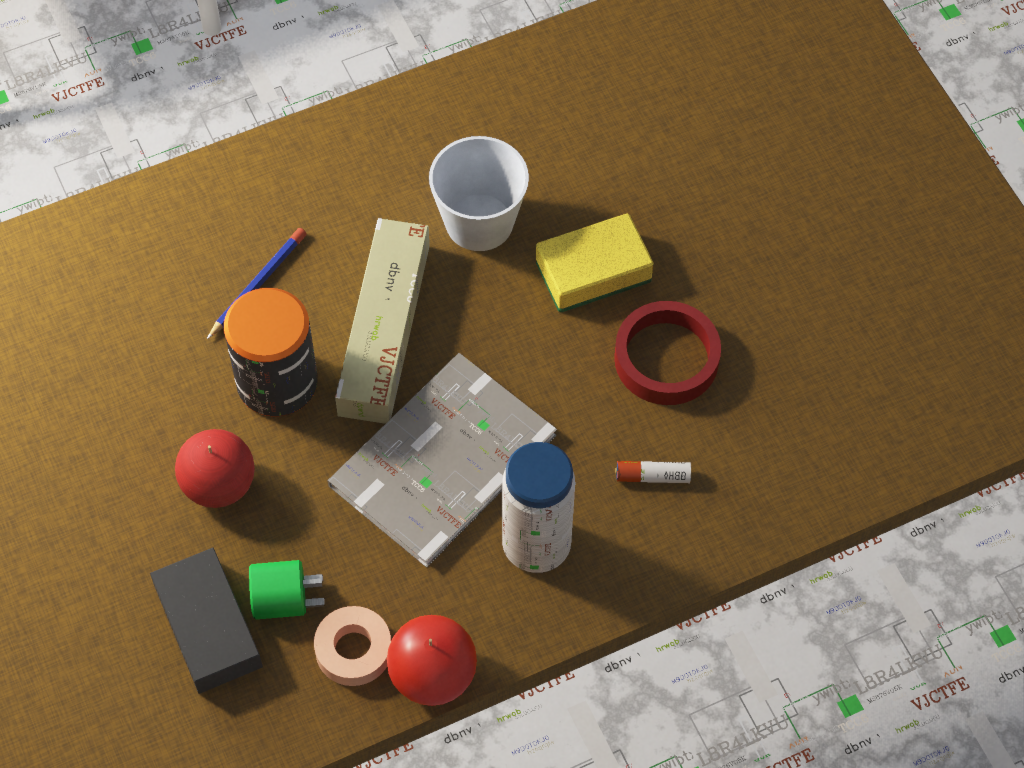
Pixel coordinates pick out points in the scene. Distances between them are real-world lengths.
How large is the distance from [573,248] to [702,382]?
177 mm

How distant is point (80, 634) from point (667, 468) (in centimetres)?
52.9

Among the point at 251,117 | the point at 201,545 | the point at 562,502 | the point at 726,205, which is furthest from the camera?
the point at 251,117

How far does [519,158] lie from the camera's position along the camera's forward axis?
2039 millimetres

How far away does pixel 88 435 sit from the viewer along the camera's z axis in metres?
1.986

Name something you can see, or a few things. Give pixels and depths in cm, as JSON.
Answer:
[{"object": "battery", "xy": [653, 472], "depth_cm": 195.2}]

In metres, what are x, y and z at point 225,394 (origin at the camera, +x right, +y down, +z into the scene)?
(-0.260, 0.010, 2.007)

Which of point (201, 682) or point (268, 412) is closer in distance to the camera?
point (201, 682)

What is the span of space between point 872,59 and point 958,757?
98.6 cm

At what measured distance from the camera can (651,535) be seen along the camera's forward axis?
1.942m

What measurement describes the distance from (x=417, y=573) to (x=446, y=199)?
1.224 ft

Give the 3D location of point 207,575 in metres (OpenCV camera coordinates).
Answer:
(-0.260, 0.164, 1.889)

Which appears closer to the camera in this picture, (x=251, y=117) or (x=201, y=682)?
(x=201, y=682)

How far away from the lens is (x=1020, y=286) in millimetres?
2065

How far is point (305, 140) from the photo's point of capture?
2139 millimetres

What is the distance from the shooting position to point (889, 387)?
2014 millimetres

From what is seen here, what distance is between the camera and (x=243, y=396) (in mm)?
1984

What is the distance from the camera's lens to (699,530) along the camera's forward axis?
194.5 centimetres
